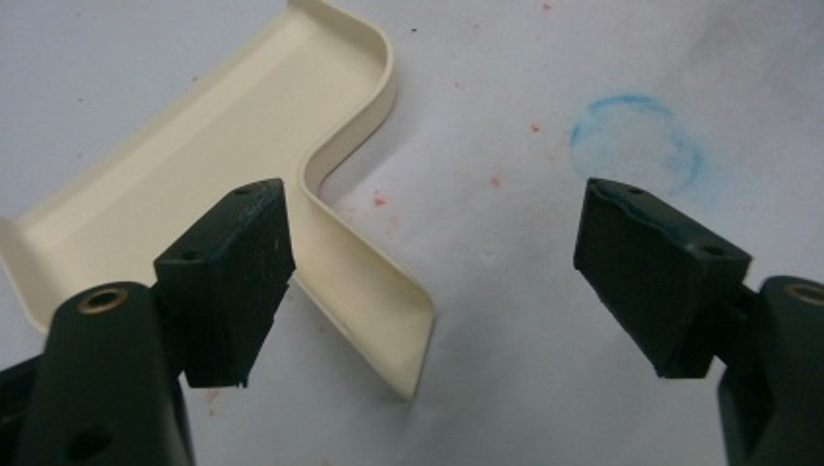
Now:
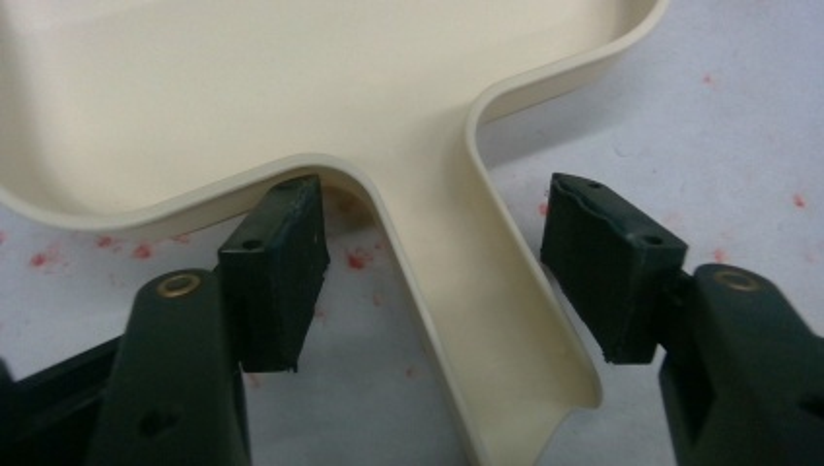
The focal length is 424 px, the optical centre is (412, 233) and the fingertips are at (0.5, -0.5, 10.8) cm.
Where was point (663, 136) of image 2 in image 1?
[441, 129]
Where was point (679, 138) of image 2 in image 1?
[450, 125]
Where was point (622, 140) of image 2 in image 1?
[416, 143]
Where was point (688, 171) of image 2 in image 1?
[462, 141]
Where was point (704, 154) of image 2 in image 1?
[469, 127]
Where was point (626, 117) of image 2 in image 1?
[416, 128]
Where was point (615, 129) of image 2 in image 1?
[412, 139]
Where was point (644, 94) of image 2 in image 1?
[421, 110]
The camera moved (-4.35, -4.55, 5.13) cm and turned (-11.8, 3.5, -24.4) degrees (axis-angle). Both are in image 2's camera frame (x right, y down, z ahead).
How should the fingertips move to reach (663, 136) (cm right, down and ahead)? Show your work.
In image 1: (441, 129)
Lens distortion: small
With the camera's turn undone = (441, 129) rotated by (11.8, -3.5, 24.4) degrees = (479, 52)
Disparity in x = 479 - 663 = -184 px
Pixels from centre = 479 - 412 = 67 px
Depth = (focal length · move right - pixels from centre · move ahead) / disparity = (424 · (-4.35) - 67 · 5.13) / (-184) = (-1844.4 - 343.71) / (-184) = -2188.11 / (-184) = 11.9 cm
Right of the camera = (x - centre x) · depth / focal length = (663 - 412) · 11.9 / 424 = 7.0 cm
Down from the camera = (y - centre y) · depth / focal length = (136 - 233) · 11.9 / 424 = -2.7 cm
From the fingertips = (right, down, depth) - fingertips = (7.0, -2.7, 11.9) - (0.5, -0.5, 10.8) = (6.5, -2.2, 1.1) cm
Between the fingers? no
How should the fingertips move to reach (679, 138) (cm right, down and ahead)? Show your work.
In image 1: (450, 125)
Lens distortion: small
With the camera's turn undone = (450, 125) rotated by (11.8, -3.5, 24.4) degrees = (490, 52)
Disparity in x = 490 - 679 = -189 px
Pixels from centre = 490 - 412 = 78 px
Depth = (focal length · move right - pixels from centre · move ahead) / disparity = (424 · (-4.35) - 78 · 5.13) / (-189) = (-1844.4 - 400.14) / (-189) = -2244.54 / (-189) = 11.9 cm
Right of the camera = (x - centre x) · depth / focal length = (679 - 412) · 11.9 / 424 = 7.5 cm
Down from the camera = (y - centre y) · depth / focal length = (138 - 233) · 11.9 / 424 = -2.7 cm
From the fingertips = (right, down, depth) - fingertips = (7.5, -2.7, 11.9) - (0.5, -0.5, 10.8) = (7.0, -2.2, 1.1) cm
Between the fingers? no
